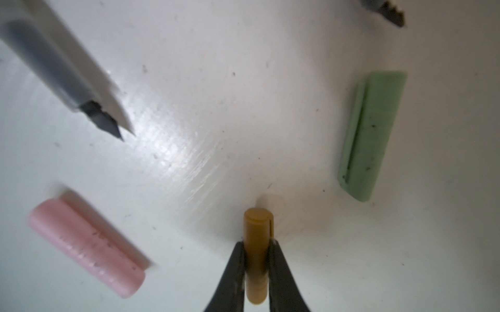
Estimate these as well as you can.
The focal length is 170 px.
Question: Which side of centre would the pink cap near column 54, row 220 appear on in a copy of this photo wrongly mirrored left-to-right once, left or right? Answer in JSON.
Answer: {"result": "right"}

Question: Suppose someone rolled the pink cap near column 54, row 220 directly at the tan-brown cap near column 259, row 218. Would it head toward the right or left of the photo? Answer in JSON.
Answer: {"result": "right"}

